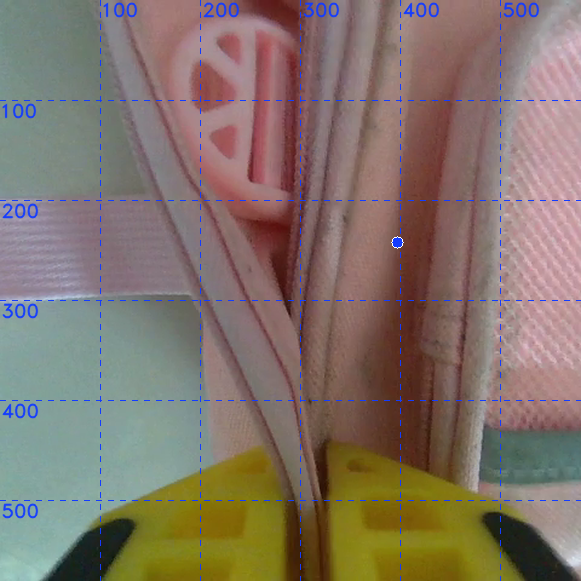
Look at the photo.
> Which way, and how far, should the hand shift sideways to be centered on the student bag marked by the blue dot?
Right by 18 mm
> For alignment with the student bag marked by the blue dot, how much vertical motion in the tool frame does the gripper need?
Up by 38 mm
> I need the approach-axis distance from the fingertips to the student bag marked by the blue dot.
~24 mm
